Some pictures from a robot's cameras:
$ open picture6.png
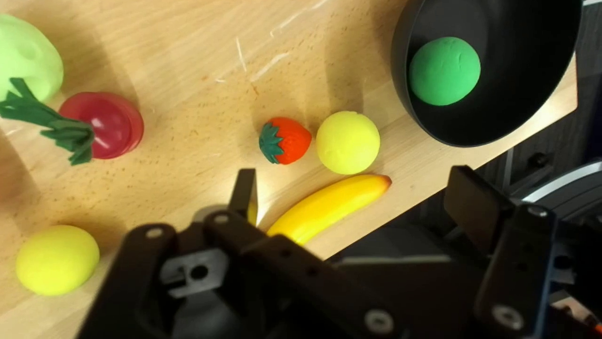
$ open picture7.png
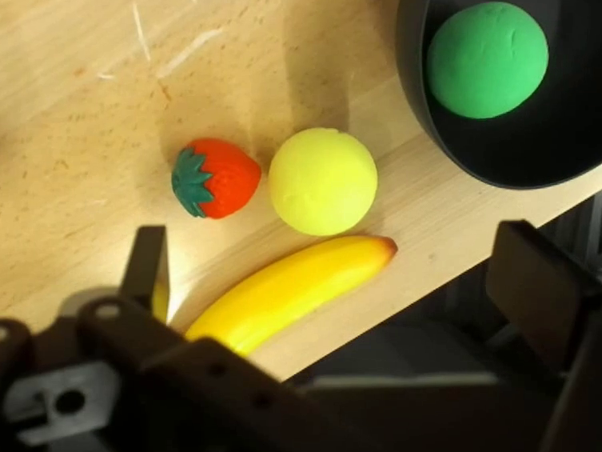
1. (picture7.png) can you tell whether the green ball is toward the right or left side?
Right
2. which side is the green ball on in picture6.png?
Right
